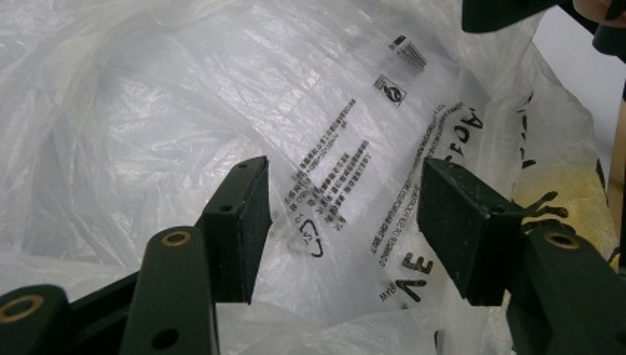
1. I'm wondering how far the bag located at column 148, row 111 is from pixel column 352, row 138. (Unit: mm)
105 millimetres
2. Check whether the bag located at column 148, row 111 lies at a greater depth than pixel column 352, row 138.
No
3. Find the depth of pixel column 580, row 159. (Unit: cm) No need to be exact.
17 centimetres
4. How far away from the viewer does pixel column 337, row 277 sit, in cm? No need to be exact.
14 centimetres
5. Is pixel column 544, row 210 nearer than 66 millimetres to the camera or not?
No
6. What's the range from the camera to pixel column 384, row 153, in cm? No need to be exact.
19 centimetres
